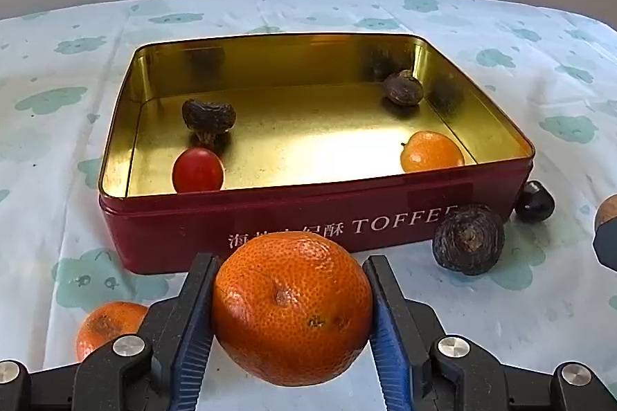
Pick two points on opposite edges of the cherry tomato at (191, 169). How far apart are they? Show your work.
Real size ≈ 2.8 cm
Opposite edges: (172, 171), (222, 167)
Apparent size = √((222 − 172)² + (171 − 167)²) = 50 px
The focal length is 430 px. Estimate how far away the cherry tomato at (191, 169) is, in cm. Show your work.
Distance = focal length × real size / apparent size = 430 × 2.8 / 50 = 24.1 cm
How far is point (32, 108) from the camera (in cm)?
32.7
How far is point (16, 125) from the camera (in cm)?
30.6
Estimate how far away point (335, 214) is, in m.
0.199
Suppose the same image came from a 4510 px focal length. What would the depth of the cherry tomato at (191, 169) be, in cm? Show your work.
Distance = focal length × real size / apparent size = 4510 × 2.8 / 50 = 252.6 cm
